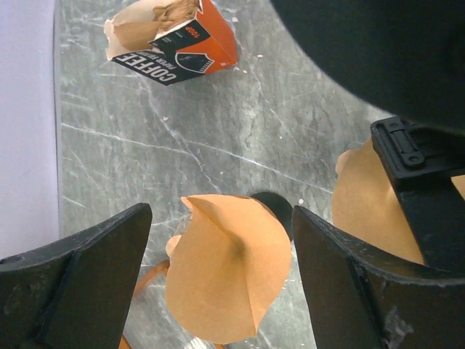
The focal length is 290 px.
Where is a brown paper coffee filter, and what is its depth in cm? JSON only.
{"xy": [228, 272], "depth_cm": 27.0}
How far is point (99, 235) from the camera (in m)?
0.10
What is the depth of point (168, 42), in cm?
35.5
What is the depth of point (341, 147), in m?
0.39
